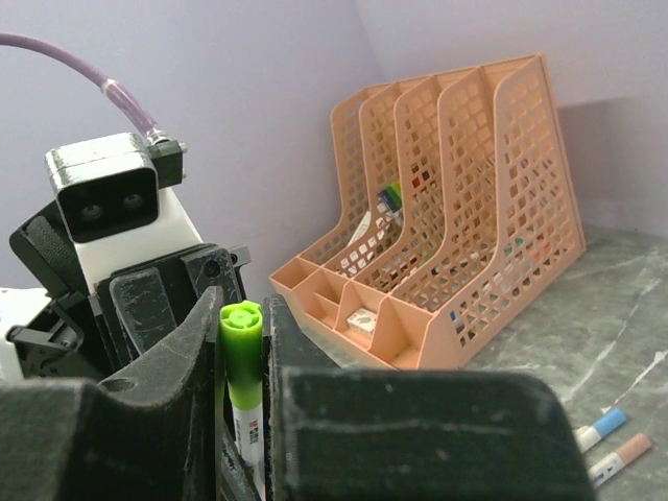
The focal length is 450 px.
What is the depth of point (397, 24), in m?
0.757
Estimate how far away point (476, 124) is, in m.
0.591
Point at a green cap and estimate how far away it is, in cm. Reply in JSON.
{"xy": [238, 315], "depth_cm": 12.0}
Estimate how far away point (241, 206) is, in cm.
79.9
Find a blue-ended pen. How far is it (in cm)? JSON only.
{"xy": [614, 418], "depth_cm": 40.6}
